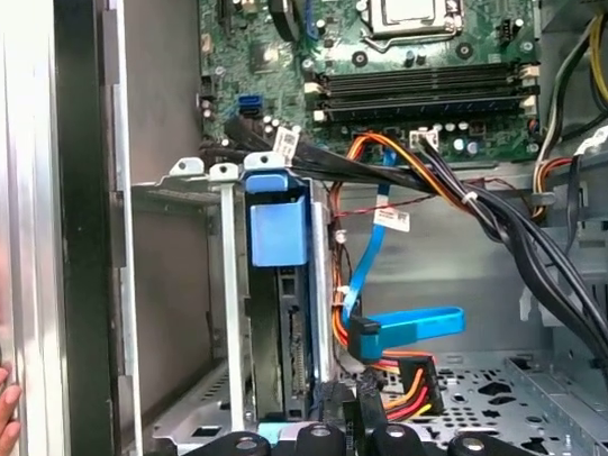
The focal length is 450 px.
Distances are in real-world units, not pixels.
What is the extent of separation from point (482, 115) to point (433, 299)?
0.456 feet

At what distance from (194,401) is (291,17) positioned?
235 mm

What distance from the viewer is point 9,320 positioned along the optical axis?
378 mm

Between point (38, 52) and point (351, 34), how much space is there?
26.1 cm

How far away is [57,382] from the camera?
37.2 cm

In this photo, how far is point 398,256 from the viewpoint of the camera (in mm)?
337

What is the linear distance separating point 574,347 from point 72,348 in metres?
0.284

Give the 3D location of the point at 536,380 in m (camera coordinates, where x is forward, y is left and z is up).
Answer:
(0.290, -0.156, -0.102)

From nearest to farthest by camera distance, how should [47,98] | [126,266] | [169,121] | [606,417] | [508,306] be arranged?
1. [126,266]
2. [606,417]
3. [169,121]
4. [508,306]
5. [47,98]

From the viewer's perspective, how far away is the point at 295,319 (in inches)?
7.59

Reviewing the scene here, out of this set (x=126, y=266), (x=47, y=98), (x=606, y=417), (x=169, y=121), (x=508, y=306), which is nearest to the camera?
(x=126, y=266)

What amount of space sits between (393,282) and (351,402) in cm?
19.9

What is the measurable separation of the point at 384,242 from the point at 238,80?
164 millimetres

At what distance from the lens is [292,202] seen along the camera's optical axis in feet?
0.621

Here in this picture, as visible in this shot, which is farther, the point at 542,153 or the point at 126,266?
the point at 542,153

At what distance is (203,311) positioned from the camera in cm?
33.0

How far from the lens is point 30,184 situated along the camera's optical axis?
0.376 metres

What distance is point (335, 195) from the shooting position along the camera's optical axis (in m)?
0.272

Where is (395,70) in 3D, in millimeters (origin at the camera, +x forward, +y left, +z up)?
(313, -65, 112)

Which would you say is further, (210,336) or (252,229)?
(210,336)

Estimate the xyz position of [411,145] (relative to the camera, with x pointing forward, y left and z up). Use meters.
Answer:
(0.295, -0.072, 0.055)

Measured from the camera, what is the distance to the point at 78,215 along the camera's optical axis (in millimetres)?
181

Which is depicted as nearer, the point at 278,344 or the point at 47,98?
the point at 278,344
